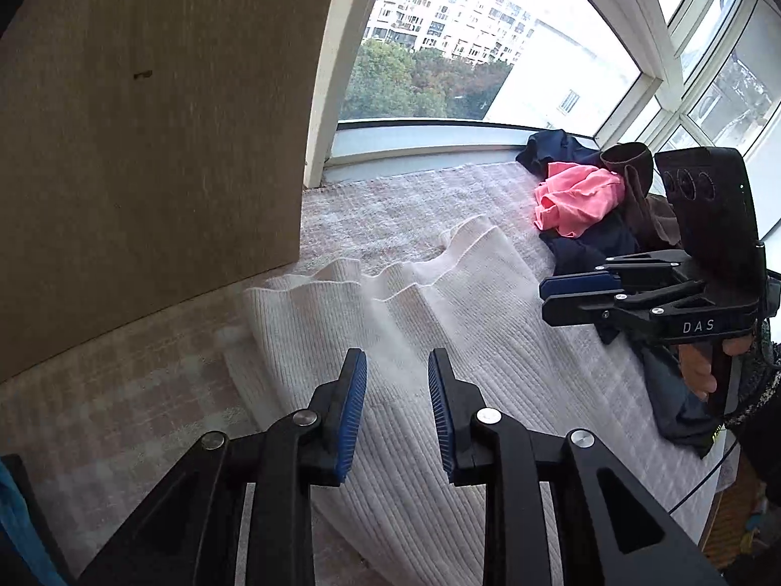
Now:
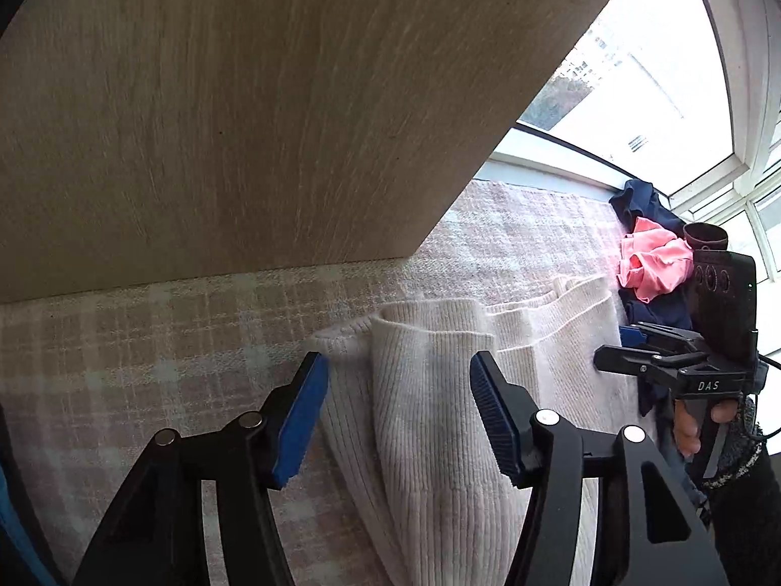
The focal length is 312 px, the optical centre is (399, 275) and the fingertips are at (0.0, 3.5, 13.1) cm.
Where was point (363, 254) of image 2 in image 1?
[253, 268]
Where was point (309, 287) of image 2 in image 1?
[221, 303]
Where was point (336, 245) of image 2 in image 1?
[226, 267]
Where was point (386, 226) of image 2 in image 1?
[254, 242]
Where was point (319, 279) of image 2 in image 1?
[227, 296]
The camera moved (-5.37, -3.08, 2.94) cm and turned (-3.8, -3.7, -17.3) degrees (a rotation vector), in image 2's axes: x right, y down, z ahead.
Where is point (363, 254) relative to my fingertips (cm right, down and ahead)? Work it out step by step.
In image 1: (253, 268)
Lens distortion: too large to triangulate
Estimated depth ≈ 15.4 cm
Right of the camera = (x - centre x) · depth / focal length = (363 - 399) · 15.4 / 312 = -1.8 cm
Down from the camera = (y - centre y) · depth / focal length = (254 - 275) · 15.4 / 312 = -1.0 cm
From the fingertips = (right, down, depth) - fingertips = (-1.8, -1.0, 15.4) - (0.0, 3.5, 13.1) = (-1.8, -4.5, 2.3) cm
Between the fingers? no
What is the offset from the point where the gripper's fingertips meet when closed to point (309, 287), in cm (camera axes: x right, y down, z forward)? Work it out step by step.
In image 1: (221, 303)
Lens distortion: too large to triangulate
Estimated depth ≈ 14.4 cm
Right of the camera ≈ -4.3 cm
Down from the camera ≈ 0.6 cm
From the fingertips = (right, down, depth) - fingertips = (-4.3, 0.6, 14.4) - (0.0, 3.5, 13.1) = (-4.3, -2.9, 1.3) cm
Between the fingers? no
